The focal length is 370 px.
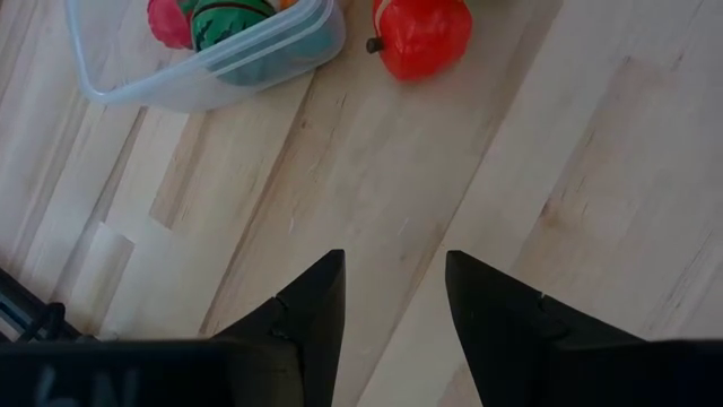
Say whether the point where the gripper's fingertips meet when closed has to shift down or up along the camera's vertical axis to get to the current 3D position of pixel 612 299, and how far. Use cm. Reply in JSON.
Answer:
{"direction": "down", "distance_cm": 3.8}

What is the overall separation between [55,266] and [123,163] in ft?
0.418

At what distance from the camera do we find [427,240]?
25.0 cm

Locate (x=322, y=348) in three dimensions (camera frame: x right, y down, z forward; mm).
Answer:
(-9, 29, 75)

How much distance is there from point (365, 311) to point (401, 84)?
16.4cm

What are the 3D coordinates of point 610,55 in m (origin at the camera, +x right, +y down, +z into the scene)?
(0.152, -0.093, 0.223)

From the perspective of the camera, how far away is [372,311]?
10.22 inches

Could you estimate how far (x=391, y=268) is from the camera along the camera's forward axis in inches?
10.11

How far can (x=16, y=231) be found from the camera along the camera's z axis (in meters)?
0.368

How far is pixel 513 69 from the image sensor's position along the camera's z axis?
239mm

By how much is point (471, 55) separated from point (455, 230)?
4.65 inches

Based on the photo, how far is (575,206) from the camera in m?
0.226

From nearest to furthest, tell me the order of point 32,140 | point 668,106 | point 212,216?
1. point 668,106
2. point 212,216
3. point 32,140

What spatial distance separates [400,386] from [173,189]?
242mm

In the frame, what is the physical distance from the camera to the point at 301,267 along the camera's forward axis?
276mm

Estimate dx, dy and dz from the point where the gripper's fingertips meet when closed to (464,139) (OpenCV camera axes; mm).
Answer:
(58, -64, 136)

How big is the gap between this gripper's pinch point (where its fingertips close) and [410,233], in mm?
146

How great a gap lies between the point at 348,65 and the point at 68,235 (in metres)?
0.313

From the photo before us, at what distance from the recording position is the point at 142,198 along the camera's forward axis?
0.321 m

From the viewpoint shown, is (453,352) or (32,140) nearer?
(453,352)

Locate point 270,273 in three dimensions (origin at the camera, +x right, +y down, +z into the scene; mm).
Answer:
(-72, 51, 283)

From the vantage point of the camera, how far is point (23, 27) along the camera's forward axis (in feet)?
1.230

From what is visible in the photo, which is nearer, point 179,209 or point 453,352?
point 453,352

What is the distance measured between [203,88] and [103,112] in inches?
6.40

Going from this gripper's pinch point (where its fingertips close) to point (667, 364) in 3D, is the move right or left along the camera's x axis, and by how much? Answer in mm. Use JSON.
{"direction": "right", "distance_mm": 22}

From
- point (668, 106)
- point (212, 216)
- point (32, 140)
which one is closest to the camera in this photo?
point (668, 106)

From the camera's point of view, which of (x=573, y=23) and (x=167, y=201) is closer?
(x=573, y=23)
